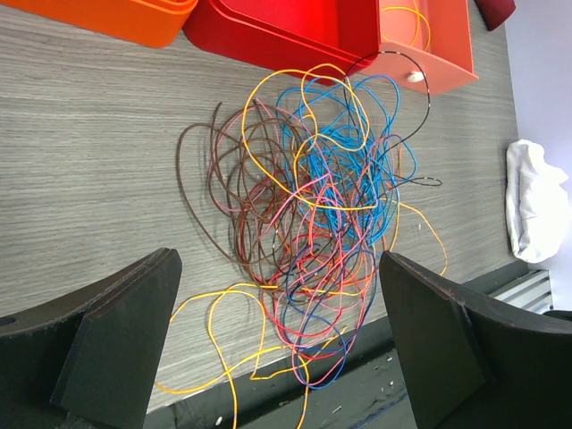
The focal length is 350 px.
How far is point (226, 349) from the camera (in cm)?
29.7
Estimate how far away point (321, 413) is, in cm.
35.0
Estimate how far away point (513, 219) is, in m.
0.60
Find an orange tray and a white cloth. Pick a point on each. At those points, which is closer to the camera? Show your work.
Orange tray: at (152, 22), depth ≈ 24.7 cm
White cloth: at (537, 201), depth ≈ 58.3 cm
Depths: 24.7 < 58.3
Answer: orange tray
